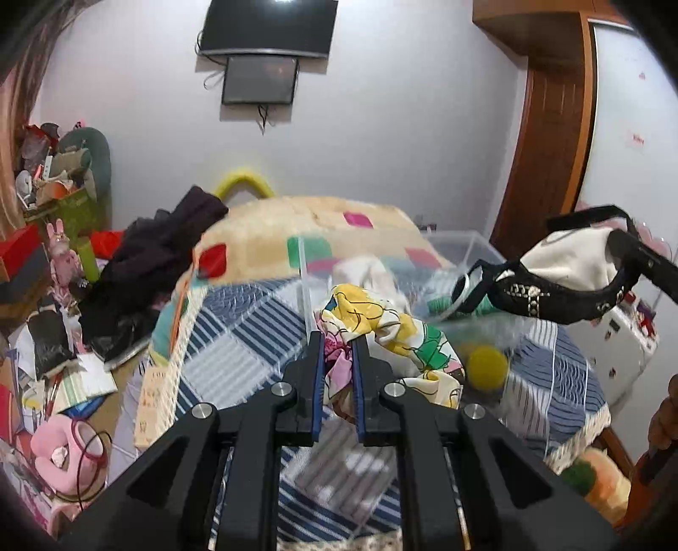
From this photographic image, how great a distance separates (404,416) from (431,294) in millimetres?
296

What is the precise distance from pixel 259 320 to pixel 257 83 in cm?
137.4

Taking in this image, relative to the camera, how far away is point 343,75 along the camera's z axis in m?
1.225

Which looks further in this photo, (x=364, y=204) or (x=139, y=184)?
(x=139, y=184)

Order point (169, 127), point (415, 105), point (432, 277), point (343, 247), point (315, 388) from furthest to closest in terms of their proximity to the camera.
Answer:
point (415, 105) > point (169, 127) > point (343, 247) > point (432, 277) > point (315, 388)

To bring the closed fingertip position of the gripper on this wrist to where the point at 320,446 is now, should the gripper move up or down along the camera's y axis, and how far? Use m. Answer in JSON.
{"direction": "down", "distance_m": 0.107}

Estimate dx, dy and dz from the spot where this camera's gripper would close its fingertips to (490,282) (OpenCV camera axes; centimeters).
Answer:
(10.4, -2.9, 2.8)

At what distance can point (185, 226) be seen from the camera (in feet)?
2.234

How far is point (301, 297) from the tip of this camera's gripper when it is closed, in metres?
0.195

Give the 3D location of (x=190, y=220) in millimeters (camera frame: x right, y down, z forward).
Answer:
(-466, -167, 707)

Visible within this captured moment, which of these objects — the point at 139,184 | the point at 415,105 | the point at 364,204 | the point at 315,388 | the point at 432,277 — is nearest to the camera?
the point at 315,388

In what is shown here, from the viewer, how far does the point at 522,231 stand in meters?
1.805

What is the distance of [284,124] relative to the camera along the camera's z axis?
131.3 centimetres

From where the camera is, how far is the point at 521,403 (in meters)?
0.210

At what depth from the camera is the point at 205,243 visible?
0.597 metres

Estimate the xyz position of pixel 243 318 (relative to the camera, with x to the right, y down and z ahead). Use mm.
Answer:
(-110, 51, 283)

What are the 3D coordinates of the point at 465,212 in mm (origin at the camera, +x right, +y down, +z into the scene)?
(1110, -539, 2064)

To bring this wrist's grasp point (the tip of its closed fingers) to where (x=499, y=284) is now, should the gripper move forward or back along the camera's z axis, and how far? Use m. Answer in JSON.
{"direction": "forward", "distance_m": 0.021}

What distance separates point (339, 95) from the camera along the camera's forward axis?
129.4 cm

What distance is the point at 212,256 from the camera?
56.4 centimetres

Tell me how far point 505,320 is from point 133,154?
1810 millimetres

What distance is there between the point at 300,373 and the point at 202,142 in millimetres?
1578

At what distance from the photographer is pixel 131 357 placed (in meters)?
0.444

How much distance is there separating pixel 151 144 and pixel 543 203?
2780 millimetres

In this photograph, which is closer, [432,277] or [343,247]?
[432,277]

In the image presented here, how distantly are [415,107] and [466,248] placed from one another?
5.146 ft

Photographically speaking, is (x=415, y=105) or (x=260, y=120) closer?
(x=260, y=120)
